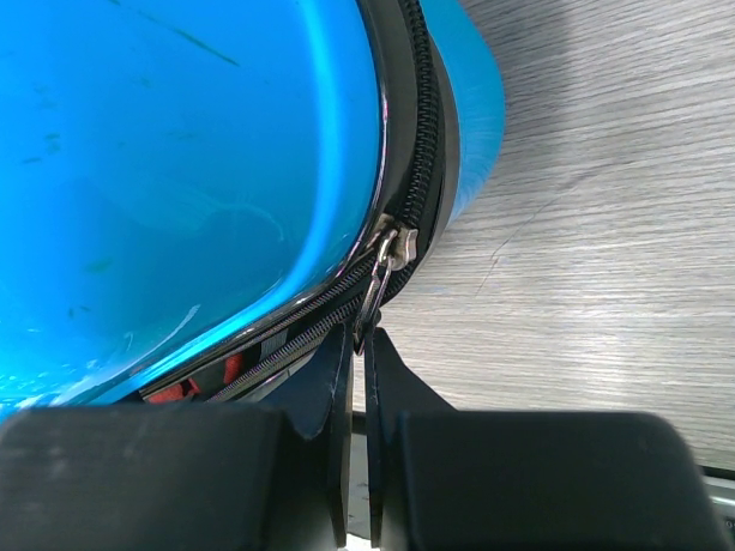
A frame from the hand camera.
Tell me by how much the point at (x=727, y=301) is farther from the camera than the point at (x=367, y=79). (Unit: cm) around 10.1 centimetres
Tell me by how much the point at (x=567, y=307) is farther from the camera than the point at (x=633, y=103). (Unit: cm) around 4.4 centimetres
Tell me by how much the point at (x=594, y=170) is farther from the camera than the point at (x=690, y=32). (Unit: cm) around 3.3 centimetres
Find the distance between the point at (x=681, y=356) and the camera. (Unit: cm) around 21.6 centimetres
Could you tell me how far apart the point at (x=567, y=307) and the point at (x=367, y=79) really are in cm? around 18.0 centimetres
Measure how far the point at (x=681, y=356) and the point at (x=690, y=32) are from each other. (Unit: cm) around 13.8 centimetres
